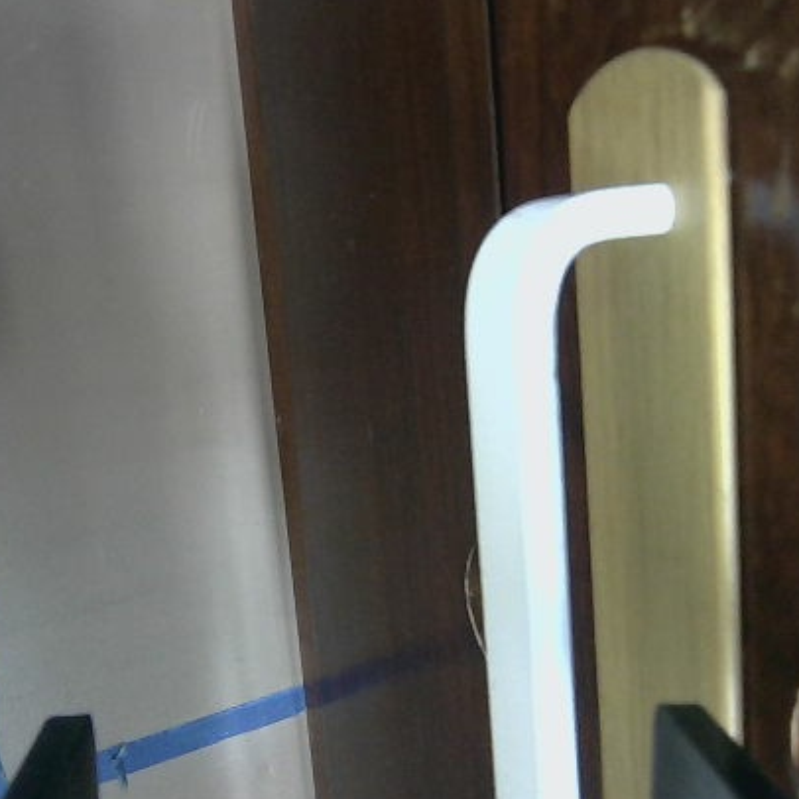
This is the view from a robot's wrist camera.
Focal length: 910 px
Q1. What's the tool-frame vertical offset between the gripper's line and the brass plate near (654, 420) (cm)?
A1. 5.6 centimetres up.

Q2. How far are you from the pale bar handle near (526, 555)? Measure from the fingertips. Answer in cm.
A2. 4.8 centimetres.

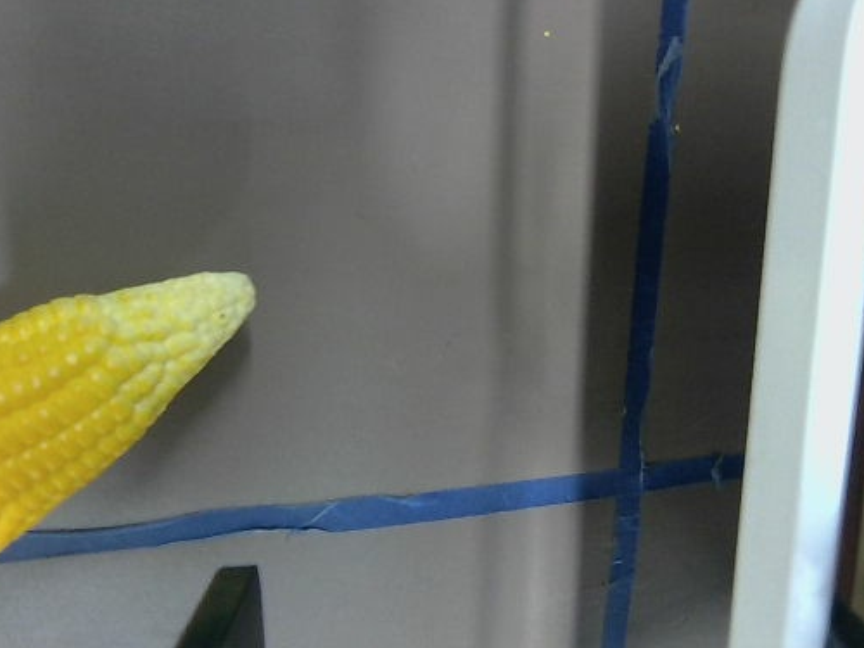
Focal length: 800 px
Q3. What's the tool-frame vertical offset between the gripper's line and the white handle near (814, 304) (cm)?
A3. 5.9 centimetres up.

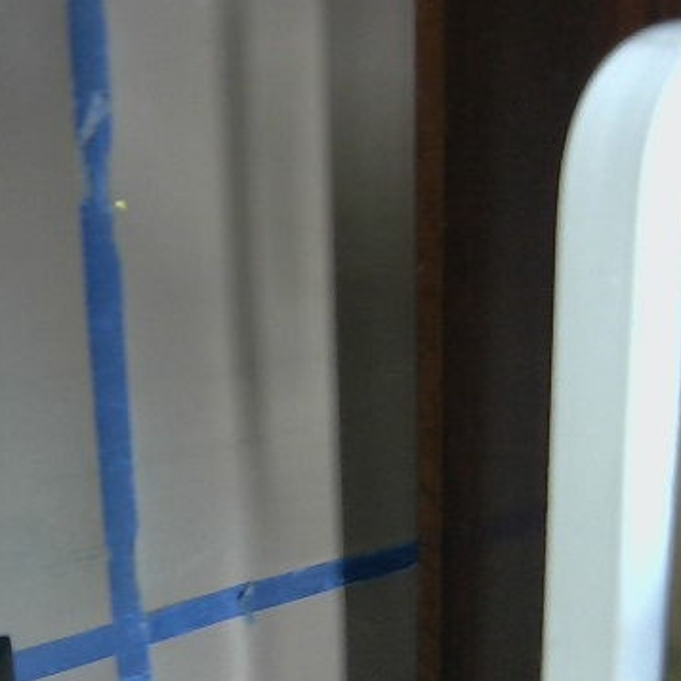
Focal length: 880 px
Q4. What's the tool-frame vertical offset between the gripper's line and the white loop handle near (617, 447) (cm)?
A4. 4.1 centimetres up.

